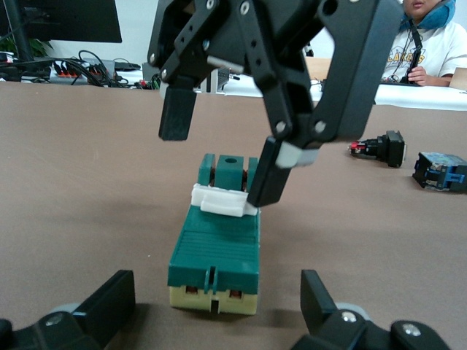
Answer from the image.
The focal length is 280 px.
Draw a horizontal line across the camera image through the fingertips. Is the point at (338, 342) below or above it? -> The point at (338, 342) appears below the fingertips in the camera image.
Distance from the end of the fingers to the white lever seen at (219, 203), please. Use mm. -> About 49 mm from the white lever seen at (219, 203).
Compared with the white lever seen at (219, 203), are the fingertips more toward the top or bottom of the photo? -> The fingertips are nearer the bottom of the photo than the white lever seen at (219, 203).
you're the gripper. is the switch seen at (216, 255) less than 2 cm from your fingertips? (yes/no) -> no
